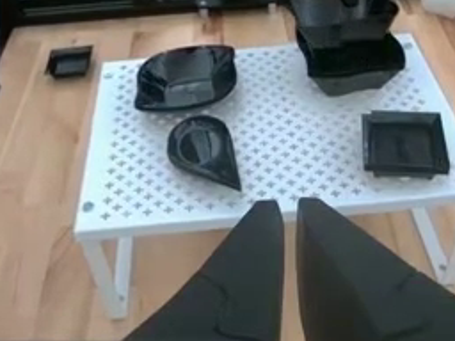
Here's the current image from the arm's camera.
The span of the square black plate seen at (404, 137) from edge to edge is 6.3 centimeters.
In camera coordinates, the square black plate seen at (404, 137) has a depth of 45.7 centimeters.
